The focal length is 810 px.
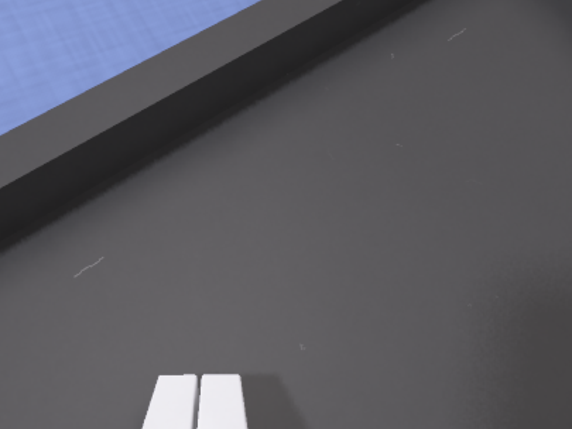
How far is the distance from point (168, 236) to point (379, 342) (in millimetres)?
41

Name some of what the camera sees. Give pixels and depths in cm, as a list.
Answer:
- tray (305, 242): 14.8 cm

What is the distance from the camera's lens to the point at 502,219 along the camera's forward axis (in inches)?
6.35

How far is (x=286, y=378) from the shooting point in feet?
0.444

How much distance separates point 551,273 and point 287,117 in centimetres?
5.9

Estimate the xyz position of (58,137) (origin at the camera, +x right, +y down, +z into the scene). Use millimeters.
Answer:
(-36, -12, 127)

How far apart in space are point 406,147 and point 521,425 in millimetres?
57

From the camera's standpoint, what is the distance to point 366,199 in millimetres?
156

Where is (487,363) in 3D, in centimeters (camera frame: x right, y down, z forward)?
(3.6, 2.6, 14.6)

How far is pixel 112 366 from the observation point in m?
0.129

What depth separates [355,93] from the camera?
0.167m

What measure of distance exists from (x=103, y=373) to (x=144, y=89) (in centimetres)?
4.7

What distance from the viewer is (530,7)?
0.192 metres

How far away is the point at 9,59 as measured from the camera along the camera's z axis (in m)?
0.155

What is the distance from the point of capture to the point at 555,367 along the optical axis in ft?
0.488
